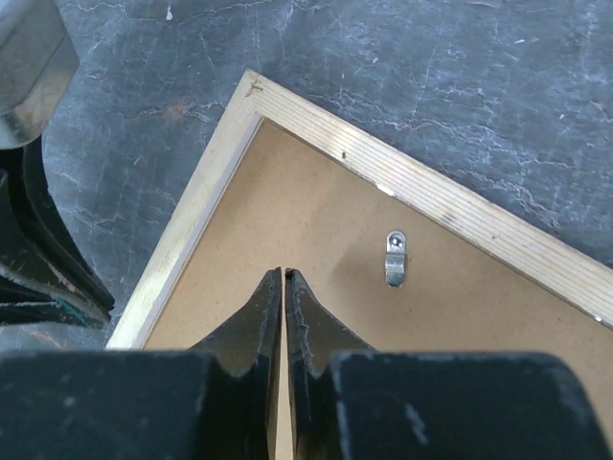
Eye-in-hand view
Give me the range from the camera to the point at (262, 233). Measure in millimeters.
196 millimeters

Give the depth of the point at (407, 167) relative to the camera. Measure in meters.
0.162 meters

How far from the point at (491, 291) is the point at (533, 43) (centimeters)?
9.8 centimeters

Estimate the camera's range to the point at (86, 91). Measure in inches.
10.2 inches

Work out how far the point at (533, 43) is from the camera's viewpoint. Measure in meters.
0.164 meters

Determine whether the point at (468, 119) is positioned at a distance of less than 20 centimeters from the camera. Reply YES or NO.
YES

